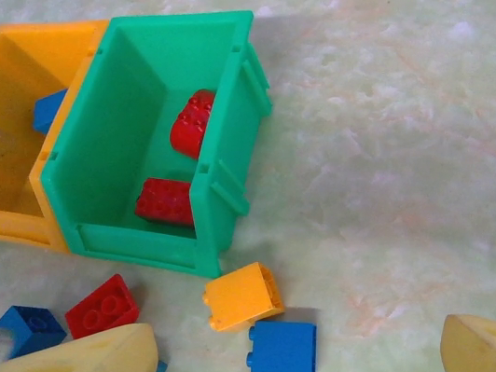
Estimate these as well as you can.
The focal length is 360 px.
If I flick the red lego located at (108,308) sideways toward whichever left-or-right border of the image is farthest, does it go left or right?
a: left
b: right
b
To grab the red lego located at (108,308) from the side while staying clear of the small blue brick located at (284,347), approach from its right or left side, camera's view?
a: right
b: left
b
